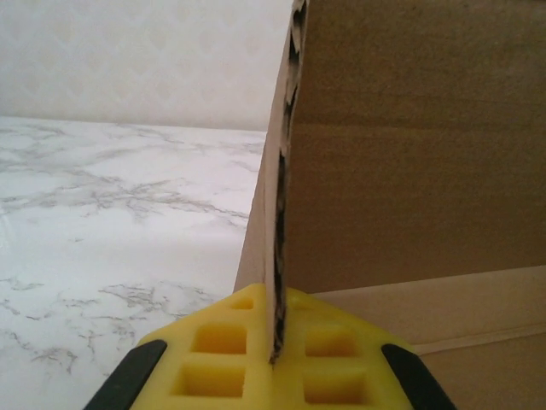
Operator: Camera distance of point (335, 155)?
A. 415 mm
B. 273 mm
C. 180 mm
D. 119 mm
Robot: D.
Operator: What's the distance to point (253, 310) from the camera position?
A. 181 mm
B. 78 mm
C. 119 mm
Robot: B.
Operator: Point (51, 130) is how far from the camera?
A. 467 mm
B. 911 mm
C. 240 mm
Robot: A.
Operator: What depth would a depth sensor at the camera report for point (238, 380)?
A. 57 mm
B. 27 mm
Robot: A.
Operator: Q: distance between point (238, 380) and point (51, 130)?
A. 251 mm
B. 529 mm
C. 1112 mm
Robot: B.
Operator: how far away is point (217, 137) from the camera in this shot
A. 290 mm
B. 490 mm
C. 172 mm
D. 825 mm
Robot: B.
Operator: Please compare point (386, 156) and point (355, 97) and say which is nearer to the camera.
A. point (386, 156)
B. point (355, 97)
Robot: B.
